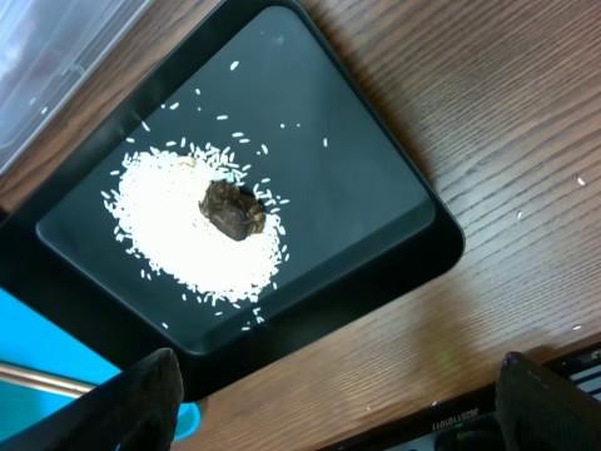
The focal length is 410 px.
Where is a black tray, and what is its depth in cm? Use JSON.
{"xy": [372, 239], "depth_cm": 28.6}
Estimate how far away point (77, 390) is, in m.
0.384
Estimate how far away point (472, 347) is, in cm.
33.8
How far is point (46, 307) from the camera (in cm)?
28.5
